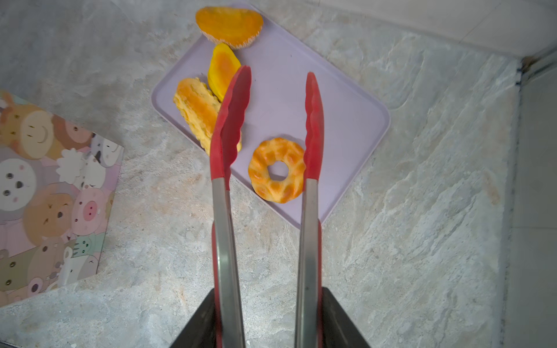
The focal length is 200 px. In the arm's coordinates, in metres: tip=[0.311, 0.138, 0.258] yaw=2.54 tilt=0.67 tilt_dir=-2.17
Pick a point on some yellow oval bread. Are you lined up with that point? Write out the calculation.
Yellow oval bread: at (198, 105)
Where the gripper would land if lowered straight down: (266, 249)
Gap right in the image ≈ -0.111 m
Gap up in the image ≈ 0.218 m
Image right, in the arm's axes = (cos(yaw), sin(yaw)) = (cos(2.54), sin(2.54)) = (-0.824, 0.566)
Image up, in the arm's axes = (-sin(yaw), cos(yaw)) = (-0.566, -0.824)
Move = gap right × image right + gap up × image up = -0.111 × (-0.824, 0.566) + 0.218 × (-0.566, -0.824) = (-0.032, -0.242) m
New position = tip + move = (0.311, 0.138) + (-0.032, -0.242) = (0.279, -0.104) m
Length of the move = √((-0.032)² + (-0.242)²) = 0.244 m
Lined up (within 0.02 m)? 0.244 ≥ 0.02, so no
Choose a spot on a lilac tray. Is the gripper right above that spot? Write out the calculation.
Lilac tray: at (281, 59)
Where the gripper would land if lowered straight down: (266, 249)
Gap right in the image ≈ 0.030 m
Gap up in the image ≈ 0.333 m
Image right, in the arm's axes = (cos(yaw), sin(yaw)) = (cos(2.54), sin(2.54)) = (-0.824, 0.566)
Image up, in the arm's axes = (-sin(yaw), cos(yaw)) = (-0.566, -0.824)
Move = gap right × image right + gap up × image up = 0.030 × (-0.824, 0.566) + 0.333 × (-0.566, -0.824) = (-0.213, -0.257) m
New position = tip + move = (0.311, 0.138) + (-0.213, -0.257) = (0.098, -0.119) m
Length of the move = √((-0.213)² + (-0.257)²) = 0.334 m
Lined up (within 0.02 m)? 0.334 ≥ 0.02, so no
